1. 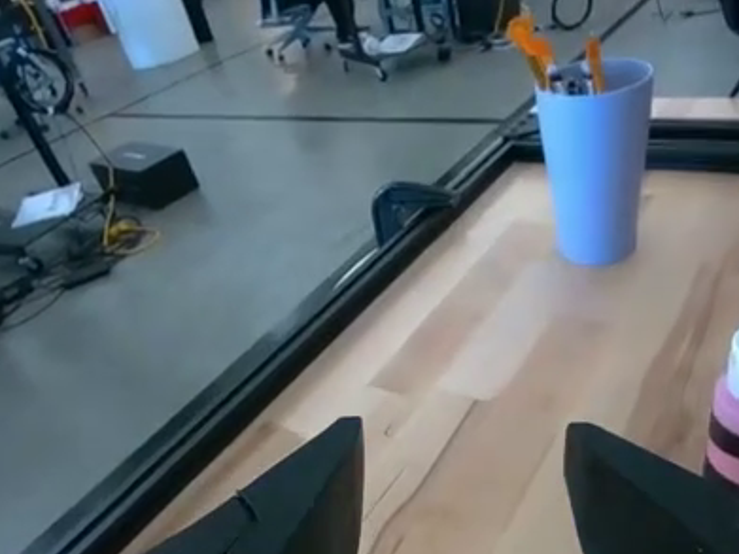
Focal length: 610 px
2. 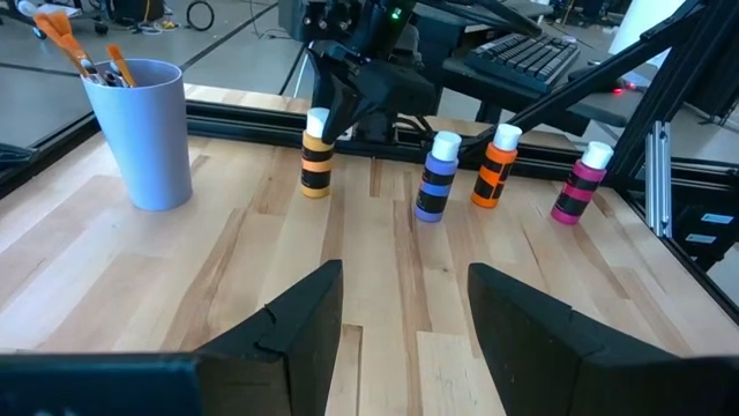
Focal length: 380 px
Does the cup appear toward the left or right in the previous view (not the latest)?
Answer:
Right.
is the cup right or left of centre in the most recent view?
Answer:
Left.
